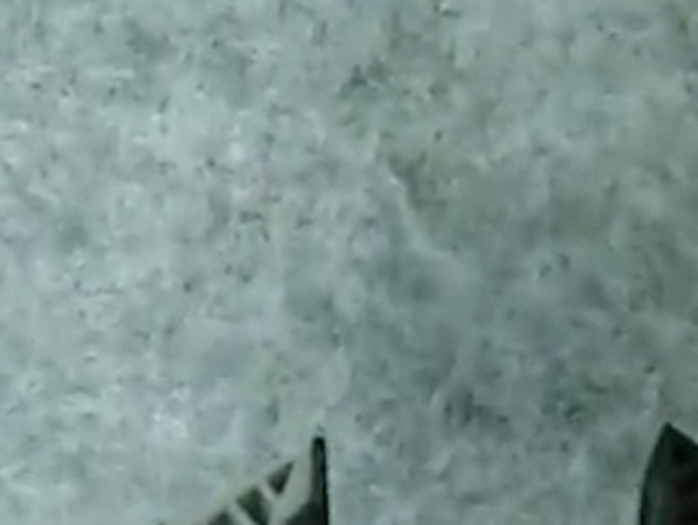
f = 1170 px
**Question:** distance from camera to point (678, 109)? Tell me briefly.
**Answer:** In camera coordinates, point (678, 109) has a depth of 127 millimetres.

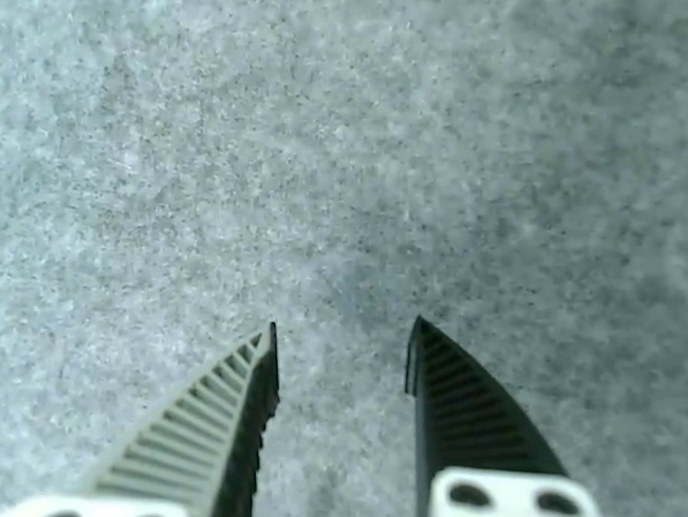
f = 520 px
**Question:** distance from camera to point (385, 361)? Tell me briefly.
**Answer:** In camera coordinates, point (385, 361) has a depth of 141 millimetres.

